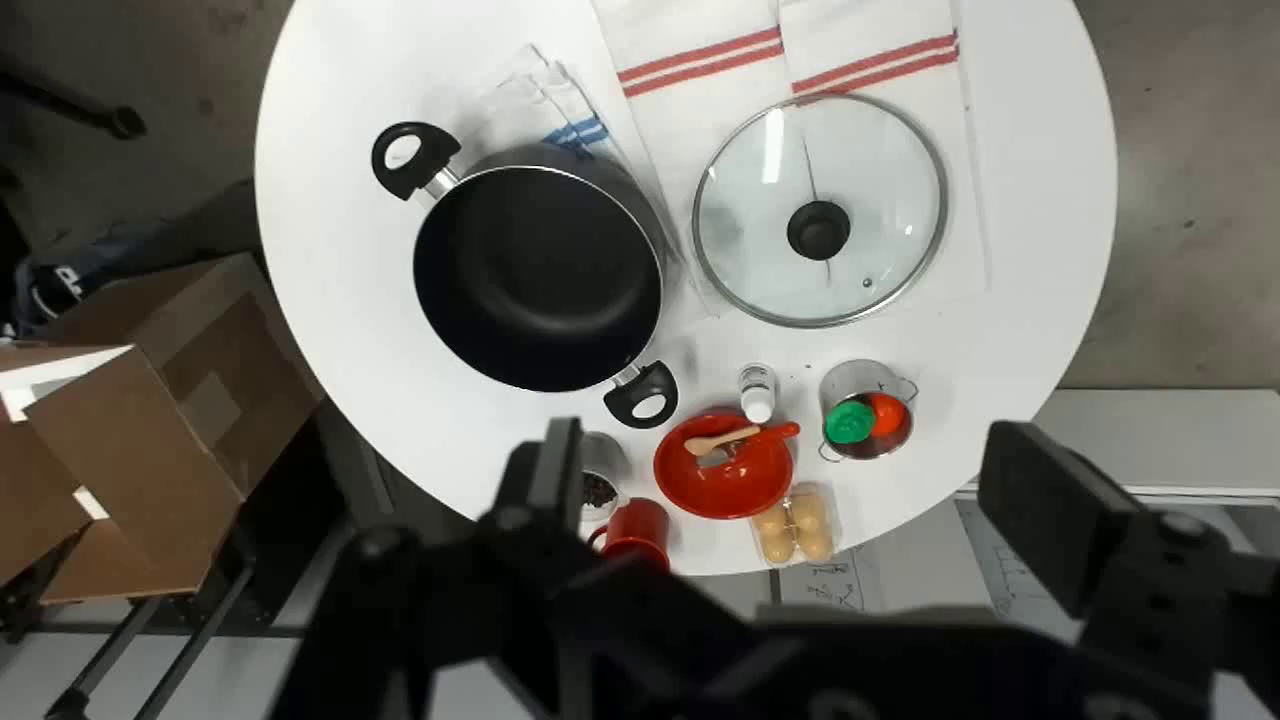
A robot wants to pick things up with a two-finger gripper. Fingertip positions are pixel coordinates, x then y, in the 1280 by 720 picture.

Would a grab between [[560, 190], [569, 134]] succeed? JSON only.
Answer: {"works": true}

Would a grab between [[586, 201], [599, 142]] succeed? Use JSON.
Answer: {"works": true}

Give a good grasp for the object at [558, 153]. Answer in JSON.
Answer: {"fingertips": [[585, 197], [591, 143]]}

